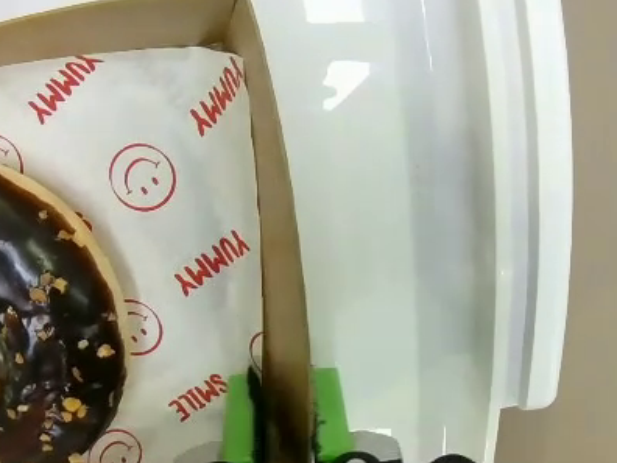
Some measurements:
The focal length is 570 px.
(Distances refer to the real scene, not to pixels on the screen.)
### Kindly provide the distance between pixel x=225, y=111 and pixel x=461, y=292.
7.6 cm

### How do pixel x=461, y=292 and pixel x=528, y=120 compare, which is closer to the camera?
pixel x=528, y=120

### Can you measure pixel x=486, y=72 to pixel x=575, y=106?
4.3 cm

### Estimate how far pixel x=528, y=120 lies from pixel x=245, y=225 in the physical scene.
7.3 cm

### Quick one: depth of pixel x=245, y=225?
14.2 cm

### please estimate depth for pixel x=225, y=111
13.2 cm

